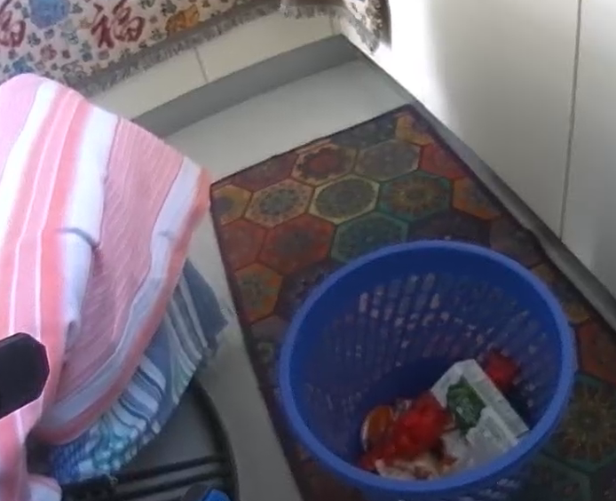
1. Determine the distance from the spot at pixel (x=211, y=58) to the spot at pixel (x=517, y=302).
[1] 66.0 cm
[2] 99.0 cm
[2] 99.0 cm
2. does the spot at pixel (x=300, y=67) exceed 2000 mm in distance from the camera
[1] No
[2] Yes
[1] No
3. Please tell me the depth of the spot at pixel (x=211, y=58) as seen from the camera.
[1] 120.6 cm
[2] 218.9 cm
[1] 120.6 cm
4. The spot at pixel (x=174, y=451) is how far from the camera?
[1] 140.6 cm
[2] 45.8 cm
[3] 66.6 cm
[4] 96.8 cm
[3] 66.6 cm
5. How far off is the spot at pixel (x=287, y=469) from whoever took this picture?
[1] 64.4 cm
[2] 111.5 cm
[1] 64.4 cm
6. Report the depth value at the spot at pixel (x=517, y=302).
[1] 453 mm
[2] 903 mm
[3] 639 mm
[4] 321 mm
[1] 453 mm
